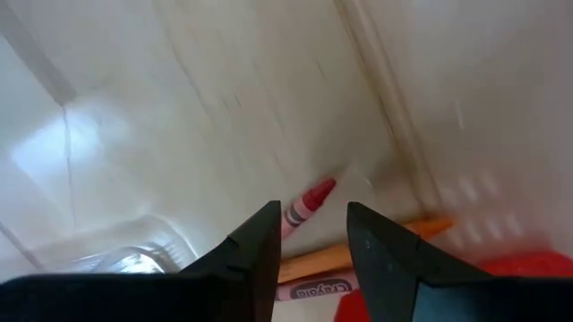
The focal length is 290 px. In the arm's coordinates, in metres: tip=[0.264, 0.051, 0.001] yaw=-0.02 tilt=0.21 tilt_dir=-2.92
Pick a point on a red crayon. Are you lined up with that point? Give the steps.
Red crayon: pixel (306, 203)
Spot straight below the gripper: (317, 207)
Offset right in the image: about -0.004 m
Offset up in the image: about 0.001 m
Image right, in the arm's axes = (cos(yaw), sin(yaw)) = (cos(-0.02), sin(-0.02)) = (1.000, -0.020)
Image up, in the arm's axes = (-sin(yaw), cos(yaw)) = (0.020, 1.000)
Move = offset right * image right + offset up * image up = -0.004 * (1.000, -0.020) + 0.001 * (0.020, 1.000) = (-0.004, 0.001) m
Target = tip + move = (0.264, 0.051) + (-0.004, 0.001) = (0.260, 0.052) m
Length of the move = sqrt((-0.004)^2 + 0.001^2) = 0.004 m
Lined up (within 0.02 m)? 0.004 < 0.02, so yes
